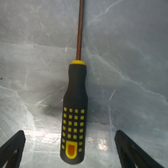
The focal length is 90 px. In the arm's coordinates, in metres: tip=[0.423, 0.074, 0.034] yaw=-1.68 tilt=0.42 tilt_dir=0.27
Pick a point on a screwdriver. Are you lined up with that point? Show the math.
Screwdriver: pixel (75, 109)
Where the gripper would land: (71, 135)
Error right in the picture: about 0.004 m
Error up in the picture: about 0.027 m
Picture right, in the arm's axes = (cos(yaw), sin(yaw)) = (cos(-1.68), sin(-1.68)) = (-0.109, -0.994)
Picture up, in the arm's axes = (-sin(yaw), cos(yaw)) = (0.994, -0.109)
Move = error right * picture right + error up * picture up = 0.004 * (-0.109, -0.994) + 0.027 * (0.994, -0.109) = (0.026, -0.007) m
New position = tip + move = (0.423, 0.074) + (0.026, -0.007) = (0.449, 0.067) m
Distance to move = sqrt(0.026^2 + (-0.007)^2) = 0.027 m
Lined up (within 0.02 m)? 0.027 >= 0.02, so no
